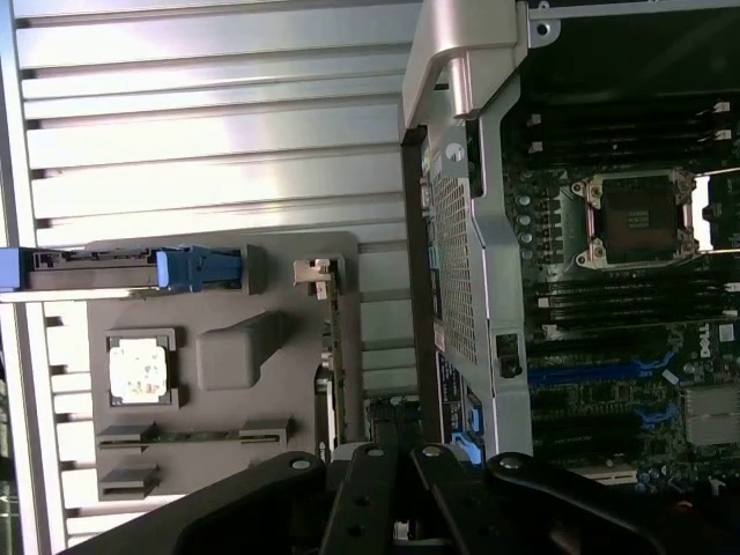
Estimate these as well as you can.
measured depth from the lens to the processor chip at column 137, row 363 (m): 0.349
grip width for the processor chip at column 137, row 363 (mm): 44
